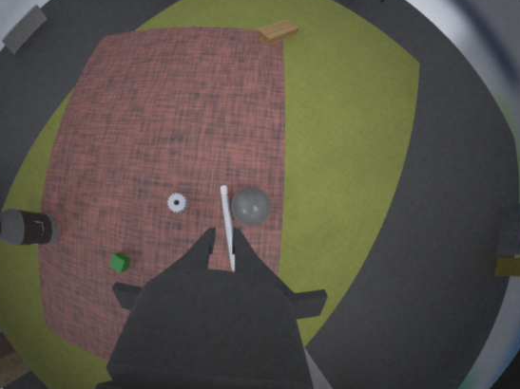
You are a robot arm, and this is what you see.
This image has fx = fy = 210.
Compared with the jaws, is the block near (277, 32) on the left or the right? right
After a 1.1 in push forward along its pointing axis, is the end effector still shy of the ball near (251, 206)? yes
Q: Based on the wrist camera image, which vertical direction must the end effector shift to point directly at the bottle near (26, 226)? down
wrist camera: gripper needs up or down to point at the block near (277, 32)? up
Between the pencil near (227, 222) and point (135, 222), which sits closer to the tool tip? the pencil near (227, 222)
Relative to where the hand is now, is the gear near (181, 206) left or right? left
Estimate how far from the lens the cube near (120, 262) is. 7.6 in
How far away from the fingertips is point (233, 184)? 4.0 in
